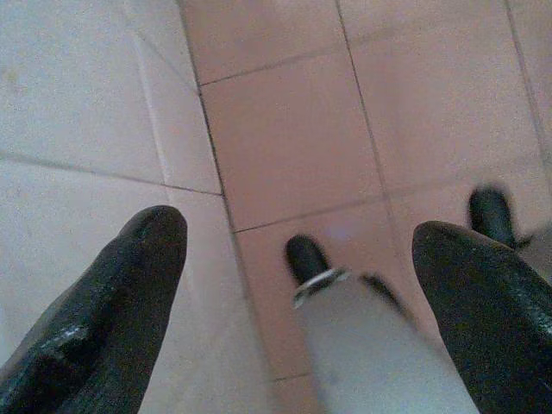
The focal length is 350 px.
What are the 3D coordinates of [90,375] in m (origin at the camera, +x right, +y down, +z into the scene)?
(-0.031, 0.028, 0.056)

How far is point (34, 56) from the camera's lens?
223 mm

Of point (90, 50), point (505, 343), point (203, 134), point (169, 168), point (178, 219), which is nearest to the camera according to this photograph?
point (505, 343)

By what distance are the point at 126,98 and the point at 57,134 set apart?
0.122m

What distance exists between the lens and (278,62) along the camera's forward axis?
671 mm

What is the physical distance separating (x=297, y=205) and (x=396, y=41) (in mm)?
357

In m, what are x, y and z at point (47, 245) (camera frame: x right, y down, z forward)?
(-0.129, 0.022, 0.192)

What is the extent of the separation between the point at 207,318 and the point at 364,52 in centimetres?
54.5

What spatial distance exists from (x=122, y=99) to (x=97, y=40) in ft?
0.171

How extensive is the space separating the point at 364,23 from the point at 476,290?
696 millimetres

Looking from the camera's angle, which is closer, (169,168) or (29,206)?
(29,206)

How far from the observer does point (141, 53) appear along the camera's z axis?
0.402 meters

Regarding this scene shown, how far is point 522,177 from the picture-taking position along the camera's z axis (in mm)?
623

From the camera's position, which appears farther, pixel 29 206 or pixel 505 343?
pixel 29 206

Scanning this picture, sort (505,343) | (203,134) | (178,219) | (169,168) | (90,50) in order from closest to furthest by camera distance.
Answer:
(505,343)
(178,219)
(90,50)
(169,168)
(203,134)

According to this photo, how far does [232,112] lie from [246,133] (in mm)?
49

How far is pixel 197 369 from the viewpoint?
362 millimetres

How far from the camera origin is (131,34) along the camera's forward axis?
384 millimetres

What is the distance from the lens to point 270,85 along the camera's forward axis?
67.2 centimetres

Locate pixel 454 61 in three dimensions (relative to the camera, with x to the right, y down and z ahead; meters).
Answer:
(0.318, -0.265, 0.639)

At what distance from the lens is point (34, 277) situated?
0.178 m

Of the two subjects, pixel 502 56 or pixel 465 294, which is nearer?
pixel 465 294

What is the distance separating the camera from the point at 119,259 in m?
0.070
